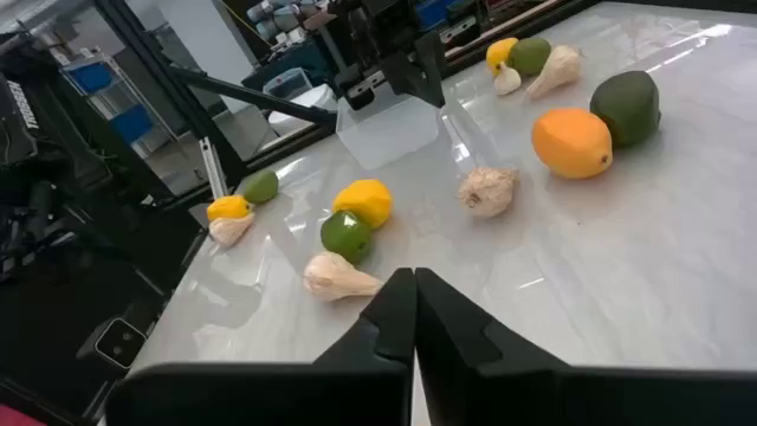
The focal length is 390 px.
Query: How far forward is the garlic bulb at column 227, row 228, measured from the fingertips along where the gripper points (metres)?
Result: Close to 0.368 m.
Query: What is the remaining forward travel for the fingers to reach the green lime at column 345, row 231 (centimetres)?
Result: Still 22.3 cm.
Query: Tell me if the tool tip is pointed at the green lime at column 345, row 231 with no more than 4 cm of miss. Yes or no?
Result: No.
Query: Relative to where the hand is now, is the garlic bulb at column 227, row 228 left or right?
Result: The answer is left.
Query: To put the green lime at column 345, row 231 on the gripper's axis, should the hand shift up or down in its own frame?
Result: For pointing at the green lime at column 345, row 231, the required vertical shift in the gripper's frame is down.
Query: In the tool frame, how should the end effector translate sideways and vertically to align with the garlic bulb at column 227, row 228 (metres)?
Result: It's 0.212 m to the left and 0.137 m down.
